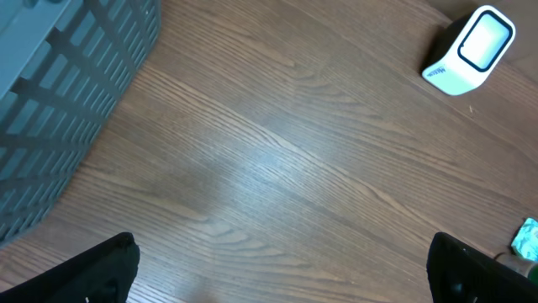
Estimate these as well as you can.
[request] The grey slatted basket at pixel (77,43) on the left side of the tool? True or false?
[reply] true
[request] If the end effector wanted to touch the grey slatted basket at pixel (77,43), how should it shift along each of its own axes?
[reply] left: 13.7 centimeters; up: 5.7 centimeters; forward: 13.6 centimeters
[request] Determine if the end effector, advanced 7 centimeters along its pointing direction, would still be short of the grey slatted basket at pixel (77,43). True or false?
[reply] true
